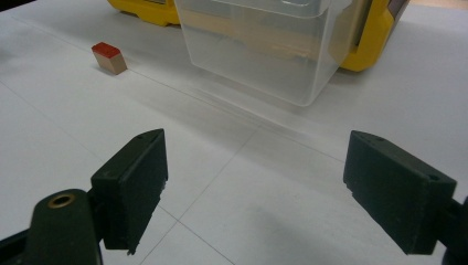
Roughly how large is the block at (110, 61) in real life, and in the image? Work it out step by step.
Actual span ≈ 4.1 cm
Endpoints: (101, 42), (117, 74)
Span in the image = √((117 - 101)² + (74 - 42)²) = 36 px
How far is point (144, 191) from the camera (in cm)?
7.5
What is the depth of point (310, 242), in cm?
13.3
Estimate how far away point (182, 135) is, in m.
0.20
